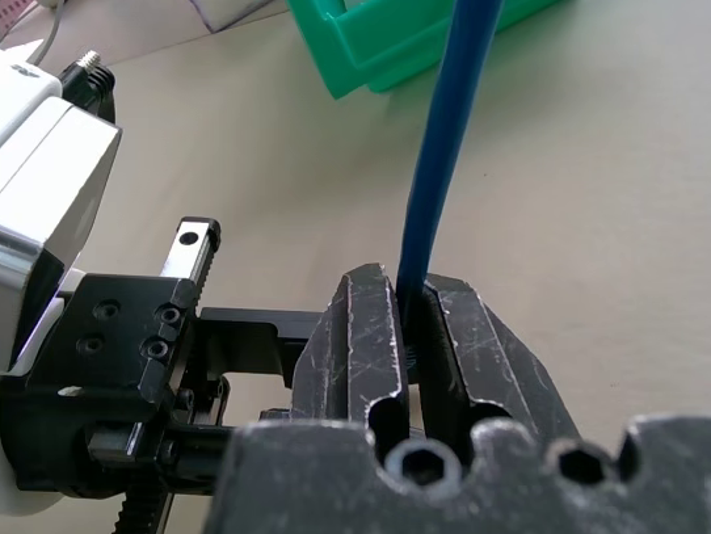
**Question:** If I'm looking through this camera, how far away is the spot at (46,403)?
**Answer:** 106 mm

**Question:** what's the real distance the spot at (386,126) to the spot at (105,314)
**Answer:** 145 mm

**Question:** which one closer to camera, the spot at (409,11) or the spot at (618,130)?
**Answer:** The spot at (618,130)

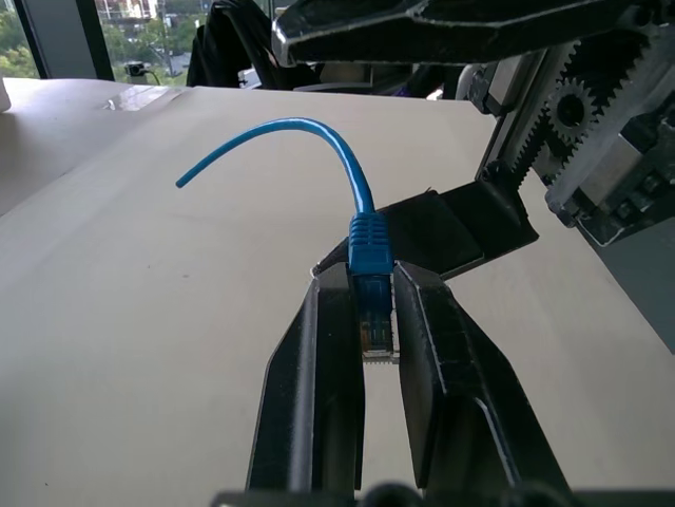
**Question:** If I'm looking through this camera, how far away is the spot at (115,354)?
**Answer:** 189 mm

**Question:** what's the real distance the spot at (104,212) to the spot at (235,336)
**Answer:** 168 mm

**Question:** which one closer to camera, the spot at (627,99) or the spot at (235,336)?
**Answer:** The spot at (627,99)

